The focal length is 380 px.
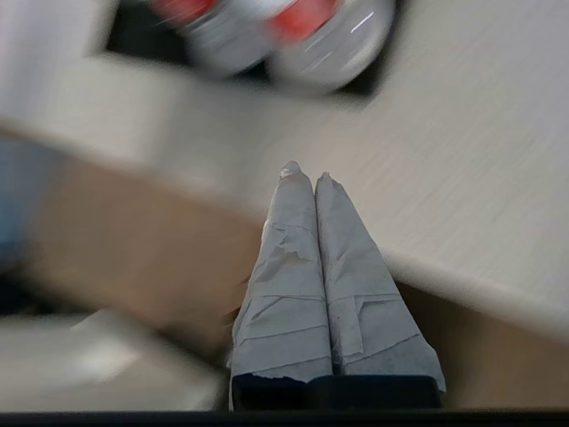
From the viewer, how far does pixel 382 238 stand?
0.306 m

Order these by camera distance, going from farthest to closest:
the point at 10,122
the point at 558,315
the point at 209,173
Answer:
the point at 10,122, the point at 209,173, the point at 558,315

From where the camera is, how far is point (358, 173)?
0.319m

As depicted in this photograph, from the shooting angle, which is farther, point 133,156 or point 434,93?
point 133,156

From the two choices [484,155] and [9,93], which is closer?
[484,155]

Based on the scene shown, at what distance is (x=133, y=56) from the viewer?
0.437 metres

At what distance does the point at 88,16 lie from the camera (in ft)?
1.592

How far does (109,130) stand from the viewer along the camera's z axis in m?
0.446

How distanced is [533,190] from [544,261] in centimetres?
4.8

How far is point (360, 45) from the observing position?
315 mm

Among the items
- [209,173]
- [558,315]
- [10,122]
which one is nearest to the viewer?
[558,315]

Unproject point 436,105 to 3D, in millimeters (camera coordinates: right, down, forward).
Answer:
(117, -83, 295)

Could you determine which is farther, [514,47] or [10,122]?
[10,122]

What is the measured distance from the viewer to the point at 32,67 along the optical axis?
0.538 m

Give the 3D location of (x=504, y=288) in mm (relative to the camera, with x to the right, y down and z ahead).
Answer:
(153, 52, 265)

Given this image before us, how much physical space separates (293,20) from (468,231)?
192 millimetres

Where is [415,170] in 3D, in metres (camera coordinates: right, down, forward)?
(0.102, -0.033, 0.298)

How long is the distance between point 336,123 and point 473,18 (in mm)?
128

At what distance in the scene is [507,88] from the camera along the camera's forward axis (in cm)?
27.3

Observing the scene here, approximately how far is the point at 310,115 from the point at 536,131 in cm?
17.3

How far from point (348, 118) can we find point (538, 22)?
0.483 feet

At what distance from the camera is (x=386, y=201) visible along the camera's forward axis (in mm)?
307

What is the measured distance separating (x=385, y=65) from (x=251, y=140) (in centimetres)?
13.7
